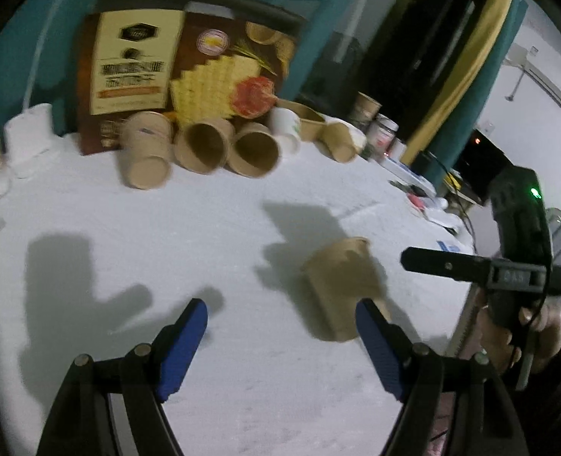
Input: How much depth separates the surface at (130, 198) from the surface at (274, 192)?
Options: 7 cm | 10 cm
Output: 10 cm
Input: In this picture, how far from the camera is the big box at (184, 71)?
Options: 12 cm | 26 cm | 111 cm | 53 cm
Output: 26 cm
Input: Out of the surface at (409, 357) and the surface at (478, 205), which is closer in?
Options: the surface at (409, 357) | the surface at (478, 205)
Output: the surface at (409, 357)
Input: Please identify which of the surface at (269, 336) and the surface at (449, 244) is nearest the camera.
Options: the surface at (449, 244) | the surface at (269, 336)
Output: the surface at (269, 336)
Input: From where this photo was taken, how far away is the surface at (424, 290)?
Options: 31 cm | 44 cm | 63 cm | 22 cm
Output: 31 cm
